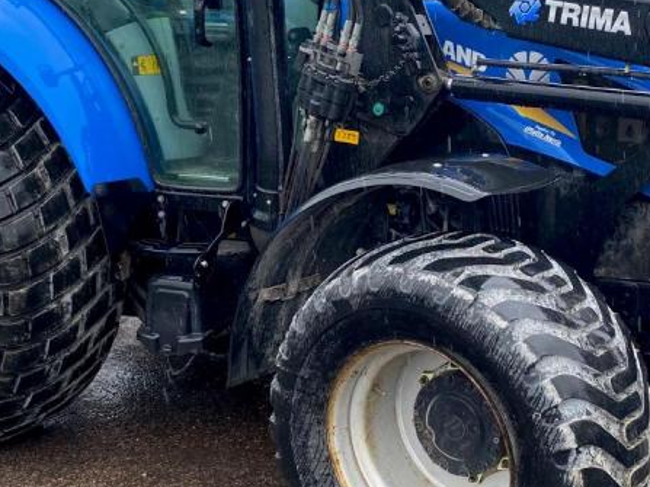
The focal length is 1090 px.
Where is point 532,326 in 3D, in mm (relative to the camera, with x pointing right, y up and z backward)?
(463, -184, -2402)

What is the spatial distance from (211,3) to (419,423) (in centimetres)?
144

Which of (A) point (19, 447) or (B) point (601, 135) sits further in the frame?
(A) point (19, 447)

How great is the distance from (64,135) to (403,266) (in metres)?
1.26

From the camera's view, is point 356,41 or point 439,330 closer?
point 439,330

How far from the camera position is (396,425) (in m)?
2.89

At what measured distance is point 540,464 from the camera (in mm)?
2379

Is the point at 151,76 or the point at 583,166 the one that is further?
the point at 151,76

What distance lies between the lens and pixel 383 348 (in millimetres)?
2694

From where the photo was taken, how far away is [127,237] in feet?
12.0

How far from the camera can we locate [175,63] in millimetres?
3530

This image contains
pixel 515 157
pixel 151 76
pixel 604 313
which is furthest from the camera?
pixel 151 76

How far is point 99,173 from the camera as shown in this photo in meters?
3.37

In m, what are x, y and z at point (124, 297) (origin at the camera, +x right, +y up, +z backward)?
(-0.68, -0.18, -3.81)

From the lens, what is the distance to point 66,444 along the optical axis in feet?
12.8

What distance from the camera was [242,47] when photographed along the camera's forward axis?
3312mm

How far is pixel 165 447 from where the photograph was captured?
3820mm

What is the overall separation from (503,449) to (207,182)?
4.55 ft

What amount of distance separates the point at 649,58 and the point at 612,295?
2.24 feet

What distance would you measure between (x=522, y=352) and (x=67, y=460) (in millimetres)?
1951

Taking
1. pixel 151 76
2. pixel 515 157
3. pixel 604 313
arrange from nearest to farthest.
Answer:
1. pixel 604 313
2. pixel 515 157
3. pixel 151 76

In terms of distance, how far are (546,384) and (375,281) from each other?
1.63 ft

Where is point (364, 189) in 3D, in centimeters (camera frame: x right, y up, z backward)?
(10, 14, -285)
